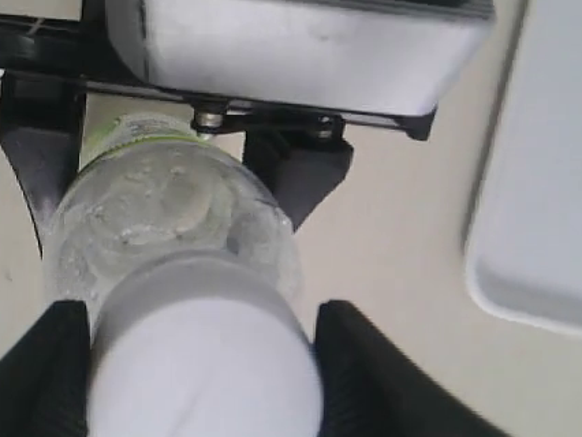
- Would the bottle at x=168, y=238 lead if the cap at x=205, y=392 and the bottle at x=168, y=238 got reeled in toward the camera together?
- no
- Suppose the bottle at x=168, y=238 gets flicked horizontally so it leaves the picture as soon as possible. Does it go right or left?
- left
